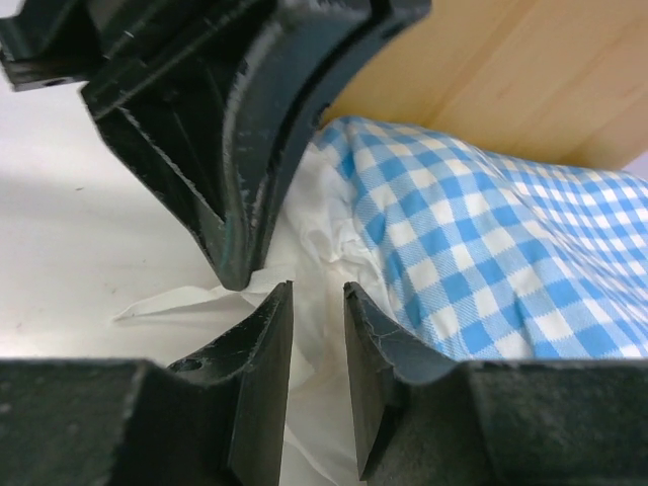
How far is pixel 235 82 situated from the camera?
0.08 metres

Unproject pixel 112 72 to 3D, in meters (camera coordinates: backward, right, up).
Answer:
(-0.108, -0.058, 0.047)

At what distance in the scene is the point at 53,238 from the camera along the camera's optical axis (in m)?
0.23

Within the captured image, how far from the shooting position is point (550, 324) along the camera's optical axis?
0.484 feet

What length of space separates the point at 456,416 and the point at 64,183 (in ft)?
0.93

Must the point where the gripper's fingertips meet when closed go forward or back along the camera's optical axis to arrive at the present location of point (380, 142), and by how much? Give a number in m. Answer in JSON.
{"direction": "forward", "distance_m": 0.039}

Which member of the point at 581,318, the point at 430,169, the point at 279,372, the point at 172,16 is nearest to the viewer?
the point at 172,16

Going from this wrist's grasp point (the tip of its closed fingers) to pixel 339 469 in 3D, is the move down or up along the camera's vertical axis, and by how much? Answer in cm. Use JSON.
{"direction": "down", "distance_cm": 6.3}

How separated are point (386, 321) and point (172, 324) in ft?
0.55

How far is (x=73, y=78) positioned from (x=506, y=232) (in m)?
0.17

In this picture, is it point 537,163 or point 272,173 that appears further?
point 537,163

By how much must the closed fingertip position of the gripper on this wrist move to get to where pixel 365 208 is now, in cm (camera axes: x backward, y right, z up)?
(-2.4, 2.0, 3.3)

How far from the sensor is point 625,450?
29mm

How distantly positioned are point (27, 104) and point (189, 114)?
0.742ft

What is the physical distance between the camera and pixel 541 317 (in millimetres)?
150

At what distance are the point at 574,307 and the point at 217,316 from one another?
191 millimetres

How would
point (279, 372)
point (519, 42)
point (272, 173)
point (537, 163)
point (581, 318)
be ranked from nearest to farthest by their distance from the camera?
point (279, 372) < point (272, 173) < point (581, 318) < point (519, 42) < point (537, 163)

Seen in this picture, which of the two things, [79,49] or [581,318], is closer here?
[79,49]

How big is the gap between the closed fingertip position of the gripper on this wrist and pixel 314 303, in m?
0.02

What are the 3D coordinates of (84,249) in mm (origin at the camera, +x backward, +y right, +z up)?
(-232, -142, -3)

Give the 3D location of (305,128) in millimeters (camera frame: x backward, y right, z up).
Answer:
(-120, -6, 35)

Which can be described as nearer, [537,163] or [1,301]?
[1,301]

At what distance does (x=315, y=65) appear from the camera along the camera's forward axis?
90mm

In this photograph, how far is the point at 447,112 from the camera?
0.768 feet

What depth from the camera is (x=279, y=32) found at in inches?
2.67

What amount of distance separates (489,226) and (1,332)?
0.777 feet

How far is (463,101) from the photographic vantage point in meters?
0.23
